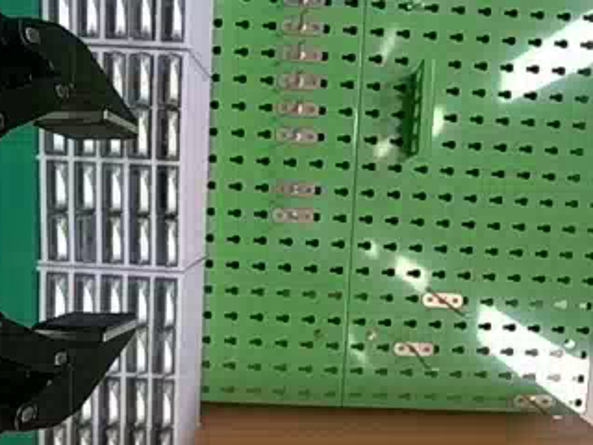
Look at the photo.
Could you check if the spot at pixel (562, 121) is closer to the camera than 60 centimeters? No.
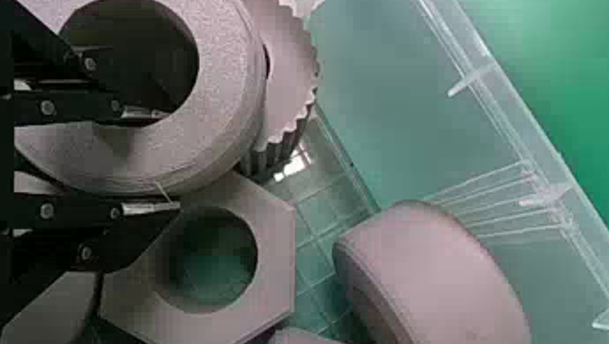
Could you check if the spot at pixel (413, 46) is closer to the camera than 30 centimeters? Yes.
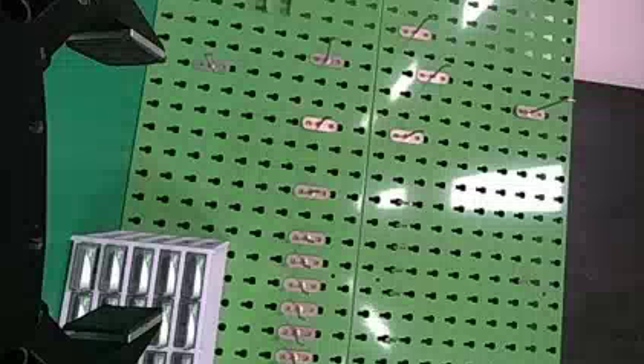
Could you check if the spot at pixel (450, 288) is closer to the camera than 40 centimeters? No.
